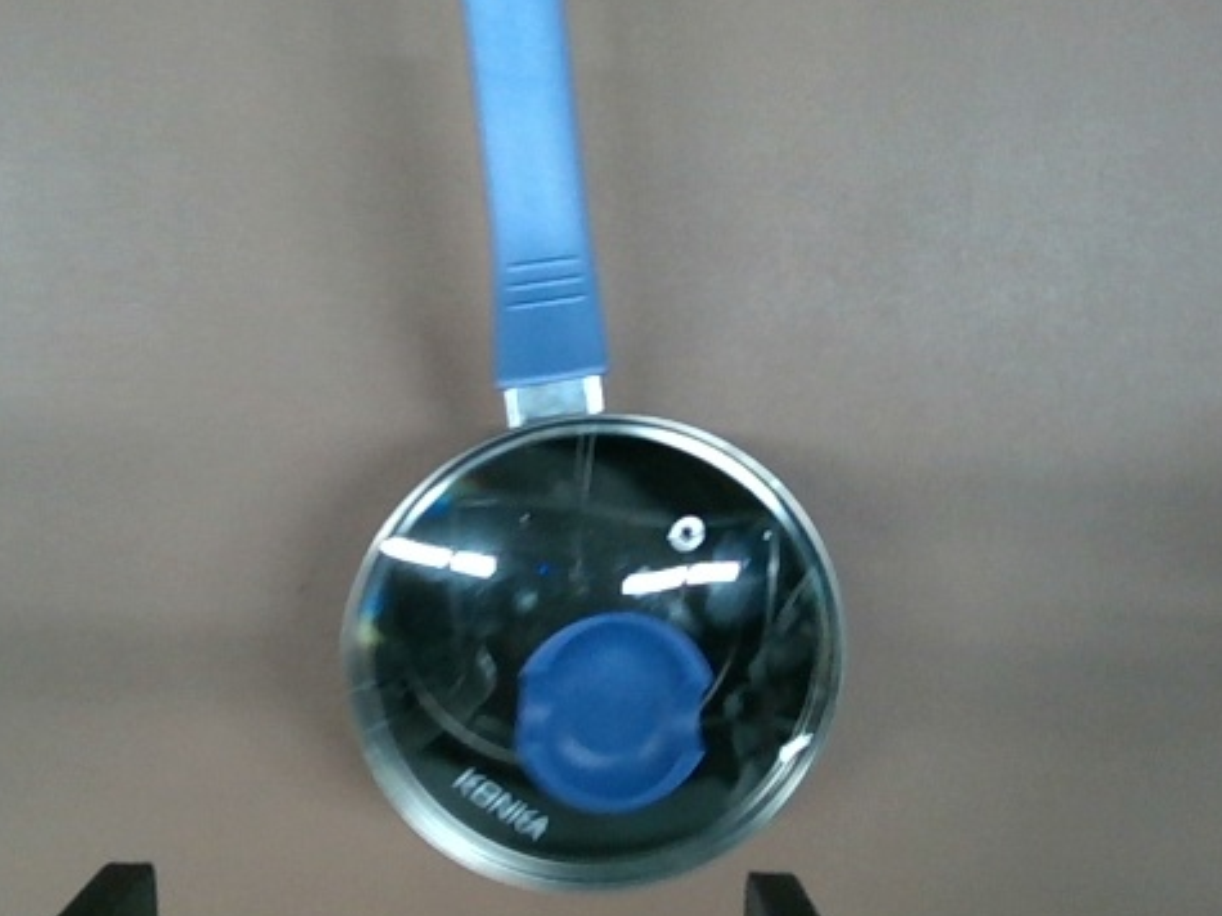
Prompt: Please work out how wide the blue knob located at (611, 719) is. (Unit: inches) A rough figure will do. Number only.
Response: 2

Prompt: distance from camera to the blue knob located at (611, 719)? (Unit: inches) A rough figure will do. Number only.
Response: 12

